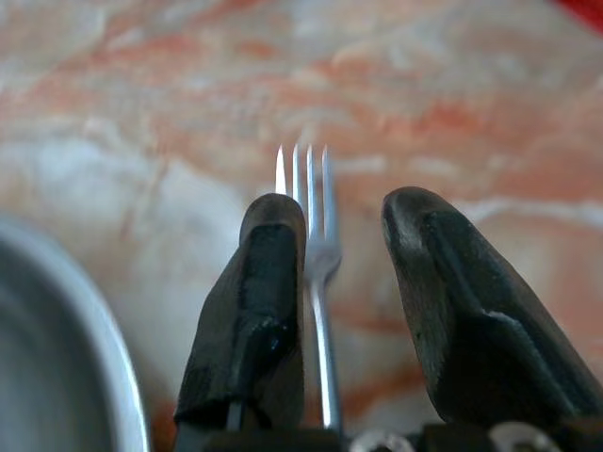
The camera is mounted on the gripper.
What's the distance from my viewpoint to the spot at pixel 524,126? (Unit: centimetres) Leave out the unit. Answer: 21
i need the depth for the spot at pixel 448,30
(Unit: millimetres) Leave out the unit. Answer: 278
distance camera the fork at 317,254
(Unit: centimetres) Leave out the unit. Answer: 14
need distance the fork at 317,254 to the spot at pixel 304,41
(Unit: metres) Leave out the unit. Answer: 0.18
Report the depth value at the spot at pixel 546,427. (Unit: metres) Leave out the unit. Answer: 0.06
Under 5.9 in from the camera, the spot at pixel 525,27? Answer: No
